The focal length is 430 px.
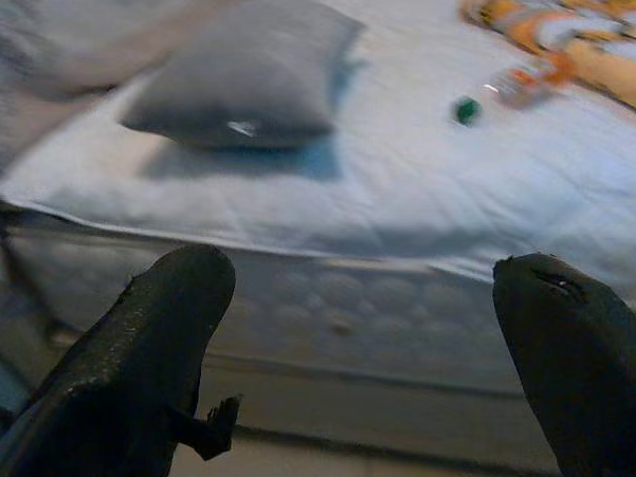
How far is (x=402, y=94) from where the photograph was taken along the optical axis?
2.274 feet

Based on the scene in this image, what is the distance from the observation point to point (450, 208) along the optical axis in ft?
1.646

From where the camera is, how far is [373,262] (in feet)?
1.743

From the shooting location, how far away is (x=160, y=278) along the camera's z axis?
8.1 centimetres

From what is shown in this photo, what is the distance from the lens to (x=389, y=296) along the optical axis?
551 mm

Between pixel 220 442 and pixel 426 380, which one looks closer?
pixel 220 442

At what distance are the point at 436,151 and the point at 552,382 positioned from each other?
51.2 centimetres

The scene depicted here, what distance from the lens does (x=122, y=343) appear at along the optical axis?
0.206 ft

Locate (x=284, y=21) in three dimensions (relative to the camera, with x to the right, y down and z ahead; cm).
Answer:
(-4.8, -30.5, 61.1)

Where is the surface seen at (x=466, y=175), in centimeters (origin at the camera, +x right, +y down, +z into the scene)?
(17.9, -7.6, 52.3)

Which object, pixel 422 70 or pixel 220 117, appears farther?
pixel 422 70

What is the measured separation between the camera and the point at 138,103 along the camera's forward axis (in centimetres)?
53.6

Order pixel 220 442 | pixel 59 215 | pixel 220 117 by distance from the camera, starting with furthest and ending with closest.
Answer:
1. pixel 59 215
2. pixel 220 117
3. pixel 220 442

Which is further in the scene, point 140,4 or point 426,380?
point 140,4

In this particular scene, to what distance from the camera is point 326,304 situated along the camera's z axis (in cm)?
58.0

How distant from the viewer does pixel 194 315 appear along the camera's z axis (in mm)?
82

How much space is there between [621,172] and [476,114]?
18.8 centimetres

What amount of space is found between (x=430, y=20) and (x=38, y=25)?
2.620 feet

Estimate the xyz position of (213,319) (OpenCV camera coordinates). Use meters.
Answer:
(-0.022, 0.018, 0.093)

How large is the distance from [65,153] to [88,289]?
21.0 cm

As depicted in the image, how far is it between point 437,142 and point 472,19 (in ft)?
1.843

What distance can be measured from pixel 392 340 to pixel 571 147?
1.106 feet

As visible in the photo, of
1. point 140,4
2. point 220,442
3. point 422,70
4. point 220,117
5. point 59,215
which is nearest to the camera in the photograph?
point 220,442
